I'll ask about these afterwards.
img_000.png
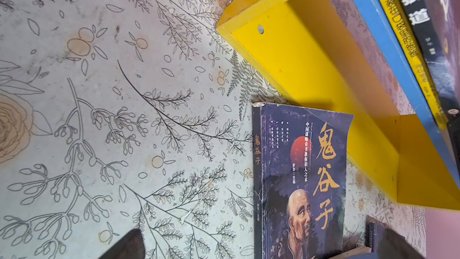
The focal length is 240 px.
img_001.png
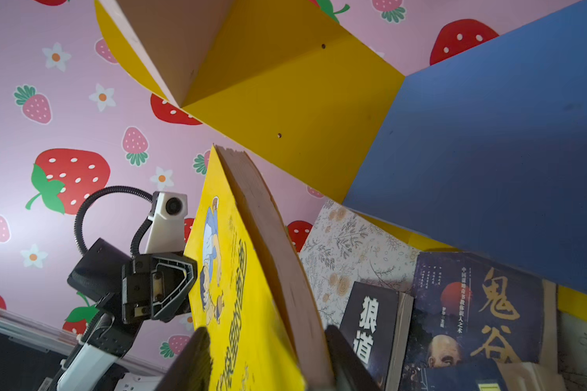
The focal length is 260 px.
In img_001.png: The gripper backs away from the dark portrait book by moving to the left.
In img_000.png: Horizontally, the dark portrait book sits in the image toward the right.
